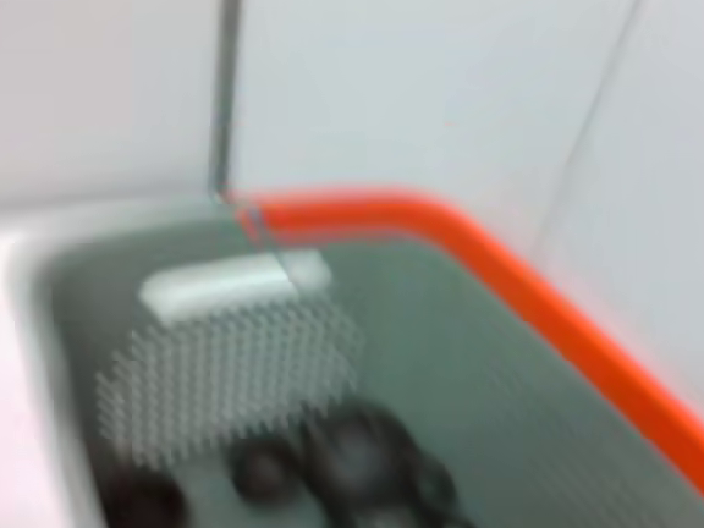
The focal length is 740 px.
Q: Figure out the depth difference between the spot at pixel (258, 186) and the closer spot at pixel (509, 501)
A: 11.3 in
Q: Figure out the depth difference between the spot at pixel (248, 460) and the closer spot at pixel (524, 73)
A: 3.2 in
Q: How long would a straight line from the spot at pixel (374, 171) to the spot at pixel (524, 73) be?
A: 6.9 in
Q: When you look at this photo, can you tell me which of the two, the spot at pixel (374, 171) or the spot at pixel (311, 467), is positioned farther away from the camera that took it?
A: the spot at pixel (374, 171)
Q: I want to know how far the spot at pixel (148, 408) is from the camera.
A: 17.8 in
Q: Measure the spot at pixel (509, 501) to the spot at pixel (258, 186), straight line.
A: 16.3 in
